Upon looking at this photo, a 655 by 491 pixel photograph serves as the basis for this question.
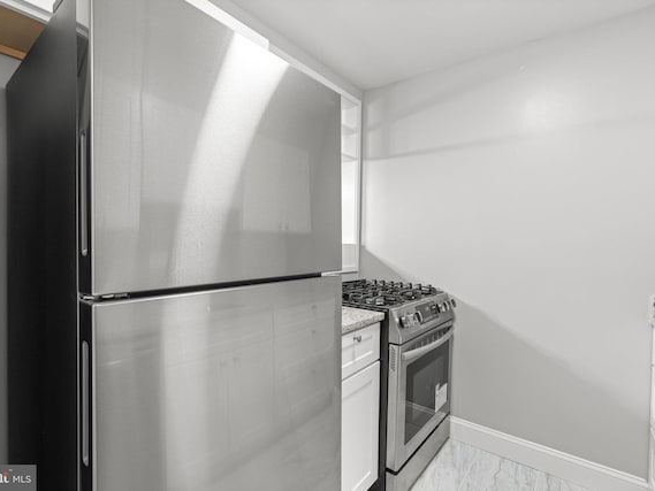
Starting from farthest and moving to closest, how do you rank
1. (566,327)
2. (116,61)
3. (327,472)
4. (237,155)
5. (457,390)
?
(457,390) > (566,327) > (327,472) > (237,155) > (116,61)

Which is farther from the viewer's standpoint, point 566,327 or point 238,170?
point 566,327

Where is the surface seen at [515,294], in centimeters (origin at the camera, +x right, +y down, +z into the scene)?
(117, 31, 216)

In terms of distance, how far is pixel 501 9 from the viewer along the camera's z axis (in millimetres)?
1839

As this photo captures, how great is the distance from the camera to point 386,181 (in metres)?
2.72

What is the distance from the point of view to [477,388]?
7.49 ft

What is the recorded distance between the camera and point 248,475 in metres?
0.89

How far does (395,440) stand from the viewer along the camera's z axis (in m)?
1.74

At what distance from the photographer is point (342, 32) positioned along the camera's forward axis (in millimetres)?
2085

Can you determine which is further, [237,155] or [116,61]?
[237,155]

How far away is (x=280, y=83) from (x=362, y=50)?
158 cm

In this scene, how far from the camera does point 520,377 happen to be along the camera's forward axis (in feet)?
7.03

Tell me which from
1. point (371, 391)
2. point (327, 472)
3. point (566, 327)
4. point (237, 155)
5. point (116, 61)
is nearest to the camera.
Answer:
point (116, 61)

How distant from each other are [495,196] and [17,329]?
2.45 meters

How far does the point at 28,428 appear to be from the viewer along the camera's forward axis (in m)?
1.06

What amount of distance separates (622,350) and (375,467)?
144 centimetres

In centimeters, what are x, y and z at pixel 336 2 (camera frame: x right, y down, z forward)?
(5, -128, 182)

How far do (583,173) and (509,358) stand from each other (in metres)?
1.18

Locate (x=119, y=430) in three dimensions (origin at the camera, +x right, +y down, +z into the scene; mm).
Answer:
(-397, 353, 650)

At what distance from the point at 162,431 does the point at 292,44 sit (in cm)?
225

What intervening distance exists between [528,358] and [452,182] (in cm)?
122

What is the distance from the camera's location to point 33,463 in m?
0.96

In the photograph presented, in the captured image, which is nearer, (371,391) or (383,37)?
(371,391)
